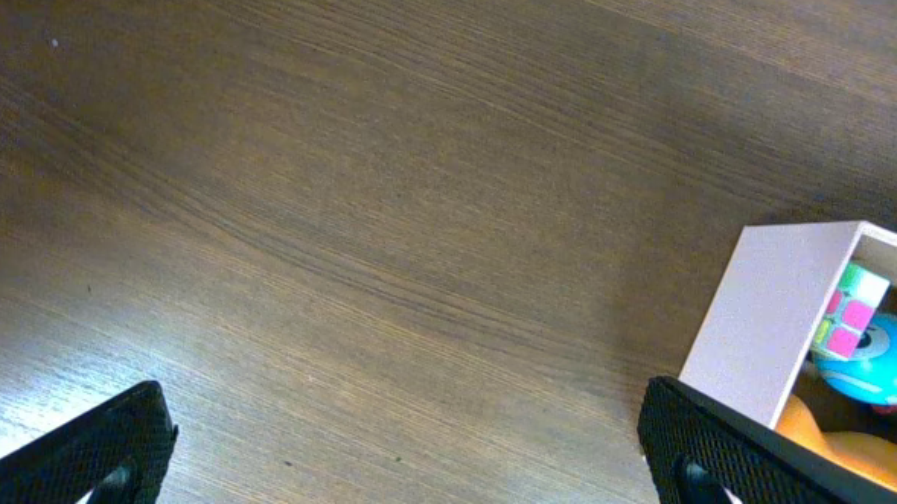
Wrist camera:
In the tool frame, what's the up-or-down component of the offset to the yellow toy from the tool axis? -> down by 187 millimeters
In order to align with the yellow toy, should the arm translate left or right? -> right
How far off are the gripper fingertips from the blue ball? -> 358 millimeters
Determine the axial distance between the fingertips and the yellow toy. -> 146 millimeters
